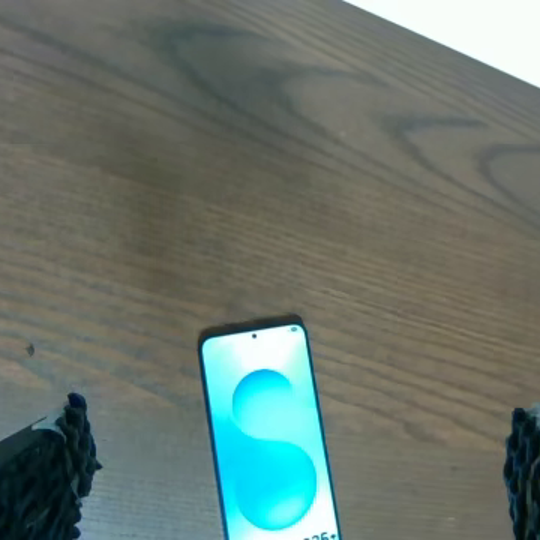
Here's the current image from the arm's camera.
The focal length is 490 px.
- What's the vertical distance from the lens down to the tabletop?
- The camera is 32.9 centimetres above the tabletop.
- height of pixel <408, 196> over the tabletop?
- Measured up from the tabletop, pixel <408, 196> is at 0.0 centimetres.
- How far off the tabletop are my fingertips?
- To bring its tips level with the tabletop, the hand must descend 23.5 centimetres.
